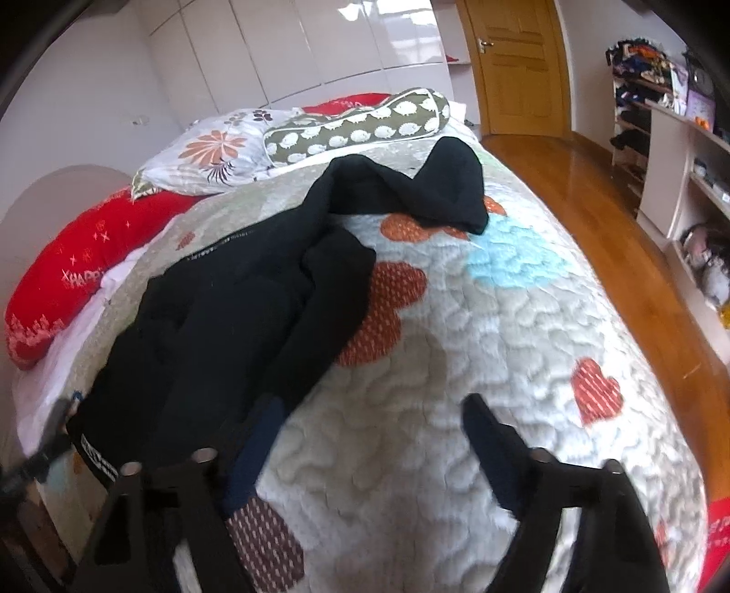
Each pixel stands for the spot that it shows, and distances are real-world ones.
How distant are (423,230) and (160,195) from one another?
2.477 ft

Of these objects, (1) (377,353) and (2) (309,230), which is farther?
(2) (309,230)

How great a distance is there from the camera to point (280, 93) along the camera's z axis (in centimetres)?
147.2

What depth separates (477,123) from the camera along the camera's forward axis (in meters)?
1.928

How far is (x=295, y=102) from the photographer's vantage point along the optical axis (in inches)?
60.62

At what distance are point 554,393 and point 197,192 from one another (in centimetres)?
79.2

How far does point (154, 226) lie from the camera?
1.924 feet

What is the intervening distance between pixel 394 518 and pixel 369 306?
0.133m

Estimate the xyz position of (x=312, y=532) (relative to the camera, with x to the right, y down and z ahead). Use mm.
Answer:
(-27, 102, 107)

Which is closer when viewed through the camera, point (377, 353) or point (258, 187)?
point (377, 353)

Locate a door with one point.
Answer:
(515, 68)

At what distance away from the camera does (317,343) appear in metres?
0.164

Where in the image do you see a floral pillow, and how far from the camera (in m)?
(205, 154), 0.537 m

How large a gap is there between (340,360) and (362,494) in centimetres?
8.2

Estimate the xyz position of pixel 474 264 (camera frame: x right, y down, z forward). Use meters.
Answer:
(0.078, -0.043, 0.192)

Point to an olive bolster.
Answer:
[356, 127]

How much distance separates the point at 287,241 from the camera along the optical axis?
0.612ft

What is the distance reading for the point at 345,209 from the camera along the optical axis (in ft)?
0.844

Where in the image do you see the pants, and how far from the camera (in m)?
[237, 310], 0.168 m

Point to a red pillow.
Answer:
[77, 273]

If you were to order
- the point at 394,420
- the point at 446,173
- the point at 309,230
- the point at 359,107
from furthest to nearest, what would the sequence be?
the point at 359,107, the point at 446,173, the point at 309,230, the point at 394,420

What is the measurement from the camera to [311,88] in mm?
1451
